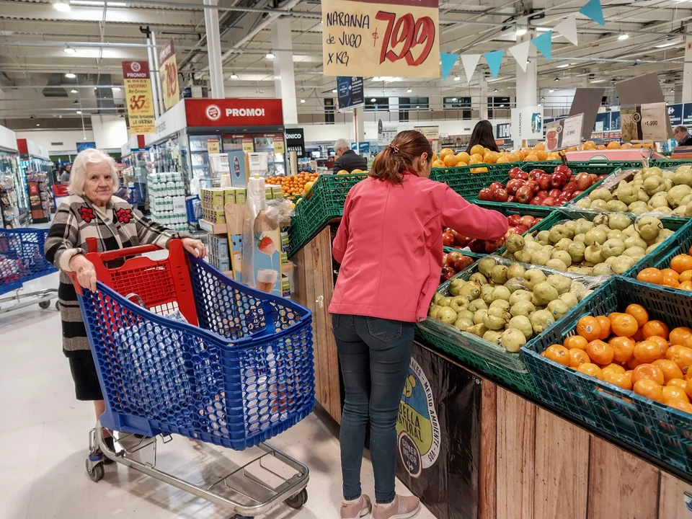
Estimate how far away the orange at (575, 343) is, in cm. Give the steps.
Edge pixels: (563, 342), (588, 342)
Physical size ≈ 8.1 cm
Size in pixels = 588 - 563 = 25 px
Focal length ≈ 520 px
Distance = focal length · physical size / size in pixels = 520 · 8.1 / 25 = 168.5 cm
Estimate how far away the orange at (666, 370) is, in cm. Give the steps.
Edge pixels: (650, 363), (682, 376)
Physical size ≈ 9.9 cm
Size in pixels = √((682 - 650)² + (376 - 363)²) = 35 px
Distance = focal length · physical size / size in pixels = 520 · 9.9 / 35 = 147.1 cm
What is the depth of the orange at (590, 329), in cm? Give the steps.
Edge pixels: (588, 315), (588, 341)
Physical size ≈ 8.6 cm
Size in pixels = 341 - 315 = 26 px
Distance = focal length · physical size / size in pixels = 520 · 8.6 / 26 = 172.0 cm
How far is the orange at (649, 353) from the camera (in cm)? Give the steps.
Edge pixels: (633, 353), (662, 353)
Physical size ≈ 9.0 cm
Size in pixels = 662 - 633 = 29 px
Distance = focal length · physical size / size in pixels = 520 · 9.0 / 29 = 161.4 cm
